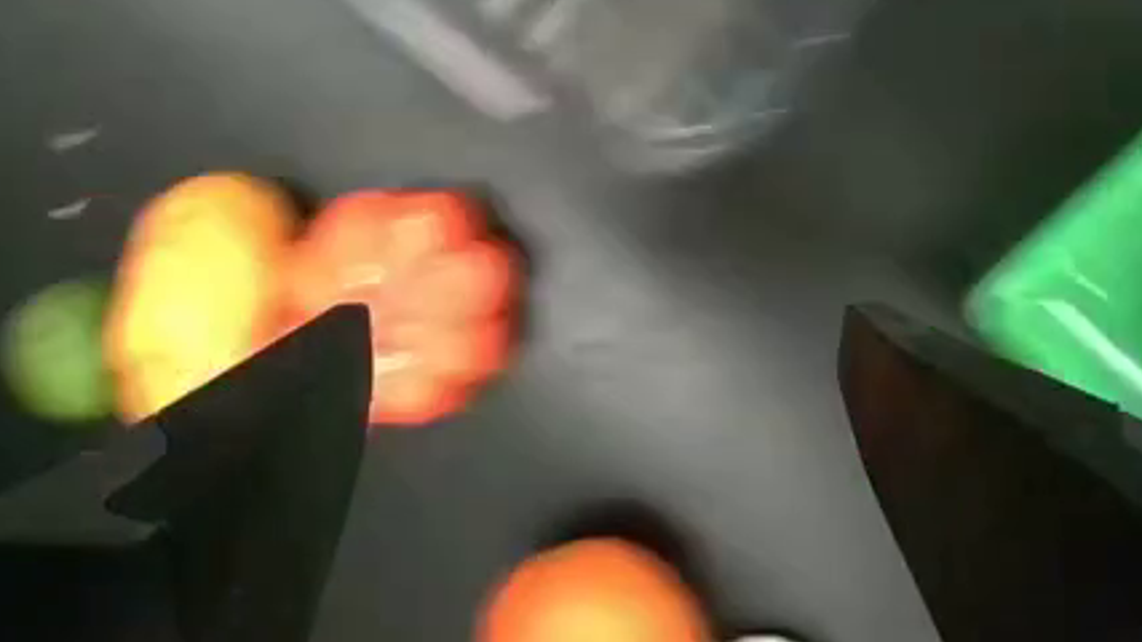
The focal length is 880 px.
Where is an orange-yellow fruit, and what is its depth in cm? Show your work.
Position in the image: (595, 619)
Edge pixels: (485, 613), (702, 613)
Size in the image = 702 - 485 = 217 px
Actual size ~ 7.0 cm
Depth = focal length * actual size / size in the image = 880 * 7.0 / 217 = 28.4 cm
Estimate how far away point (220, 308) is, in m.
0.294
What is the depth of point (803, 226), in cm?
30.1
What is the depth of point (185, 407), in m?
0.077
